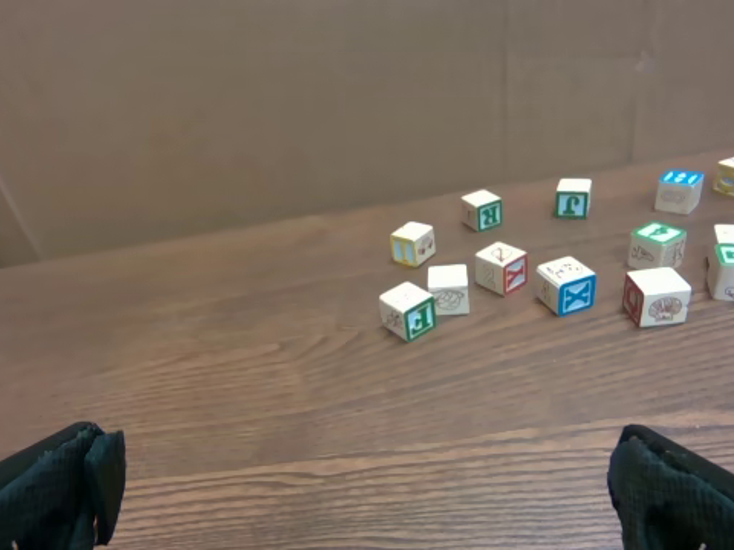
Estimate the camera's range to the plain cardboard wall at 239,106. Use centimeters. 58.1 cm
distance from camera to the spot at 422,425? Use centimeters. 31.1 cm
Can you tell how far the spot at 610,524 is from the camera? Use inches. 9.5 in
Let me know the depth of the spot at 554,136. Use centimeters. 59.3 cm
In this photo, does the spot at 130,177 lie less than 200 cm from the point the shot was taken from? Yes
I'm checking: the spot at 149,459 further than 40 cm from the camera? No
